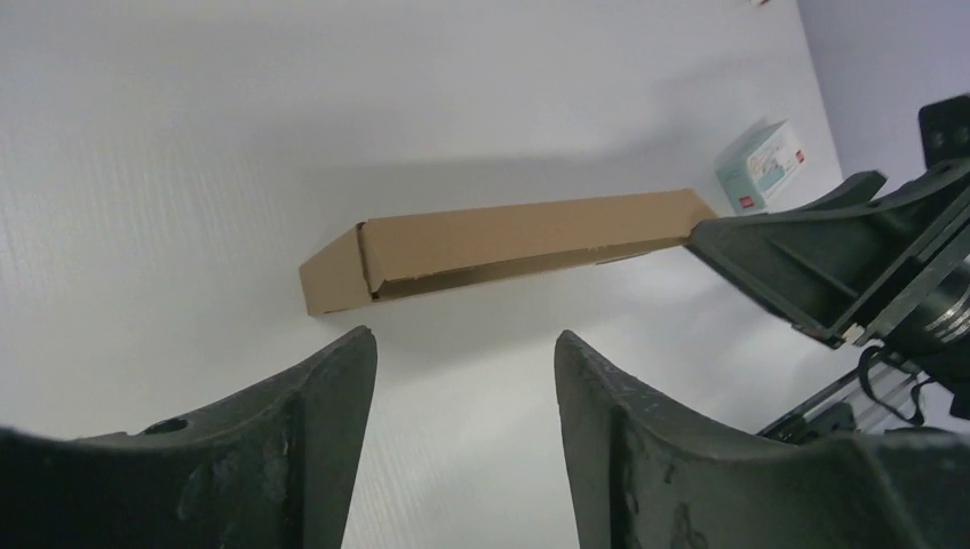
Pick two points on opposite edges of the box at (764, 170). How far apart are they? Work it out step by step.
Physical size ~ 6.1 cm
Opposite edges: (740, 148), (782, 187)
Size in pixels = sqrt((782 - 740)**2 + (187 - 148)**2) = 57 px
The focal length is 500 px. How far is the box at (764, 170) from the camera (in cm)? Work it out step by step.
Depth = focal length * physical size / size in pixels = 500 * 6.1 / 57 = 53.5 cm
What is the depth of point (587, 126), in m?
0.424
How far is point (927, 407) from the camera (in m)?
0.595
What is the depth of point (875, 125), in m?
0.633
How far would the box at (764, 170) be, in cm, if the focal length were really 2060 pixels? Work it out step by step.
Depth = focal length * physical size / size in pixels = 2060 * 6.1 / 57 = 220.5 cm
